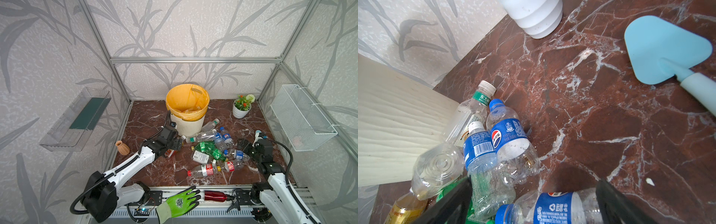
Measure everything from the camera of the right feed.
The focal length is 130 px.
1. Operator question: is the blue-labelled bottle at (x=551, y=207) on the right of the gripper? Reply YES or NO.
YES.
